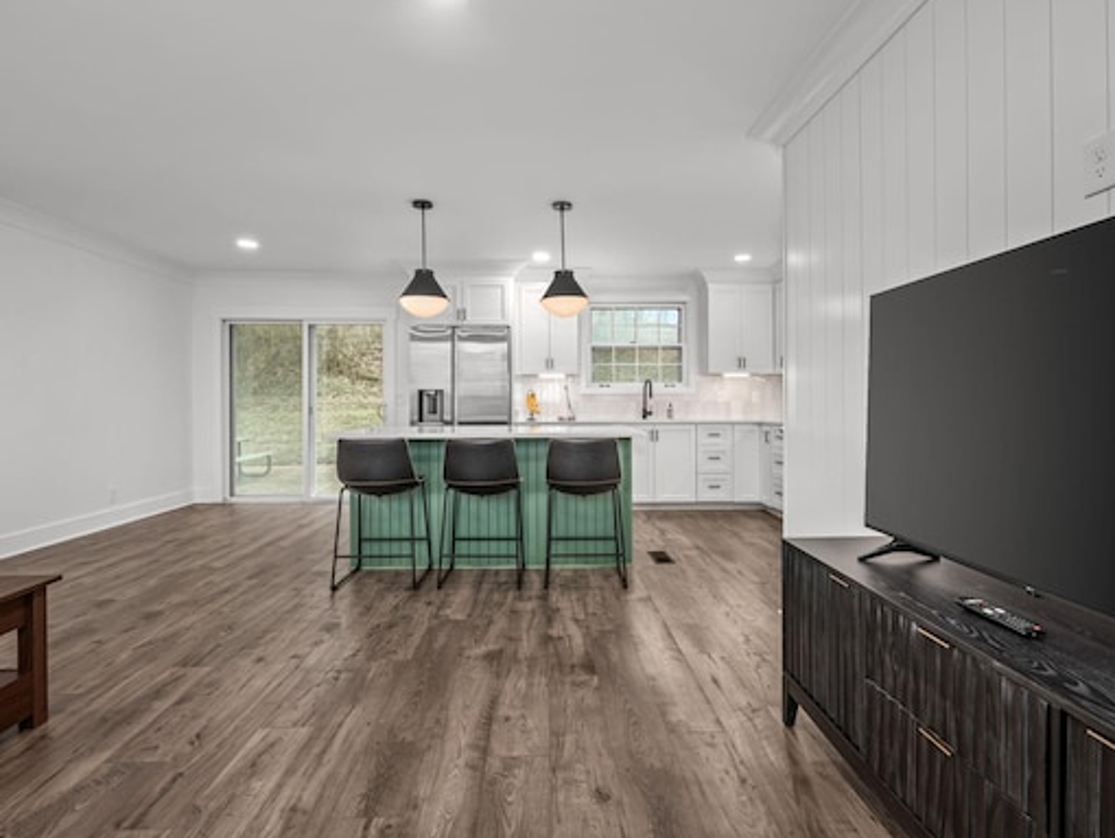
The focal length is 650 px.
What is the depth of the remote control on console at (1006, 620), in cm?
141.1
